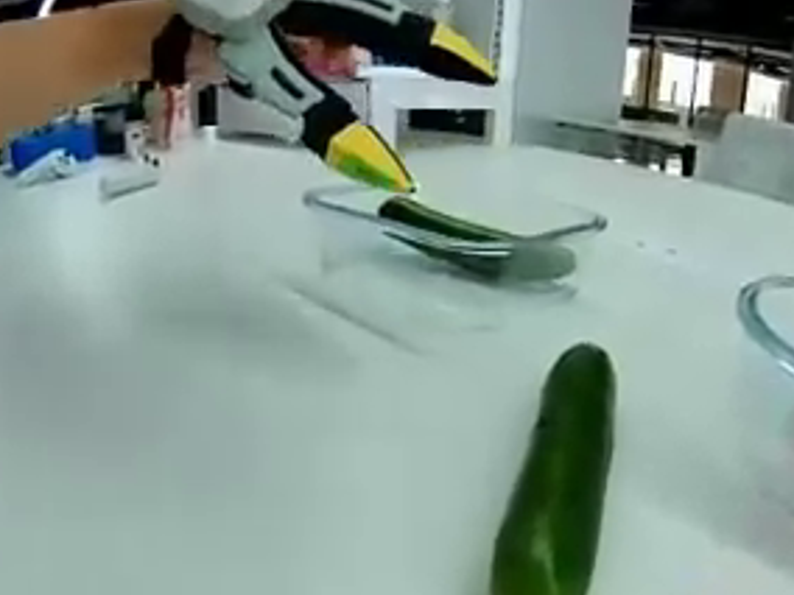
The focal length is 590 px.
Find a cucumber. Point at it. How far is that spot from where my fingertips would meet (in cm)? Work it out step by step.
Where the fingertips would meet: at (533, 589), depth ≈ 12.8 cm
Cucumber: at (546, 546), depth ≈ 15.7 cm
Ahead = object depth - fingertip depth = 15.7 - 12.8 = 2.9 cm
Right of the fingertips ≈ 0.6 cm
Down from the fingertips ≈ -0.1 cm
Straight-line distance = sqrt(ahead^2 + right^2 + down^2) = sqrt(2.9^2 + 0.6^2 + (-0.1)^2) = 3.0 cm
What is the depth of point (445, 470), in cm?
22.9
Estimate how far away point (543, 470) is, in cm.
18.9
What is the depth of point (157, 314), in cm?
34.6
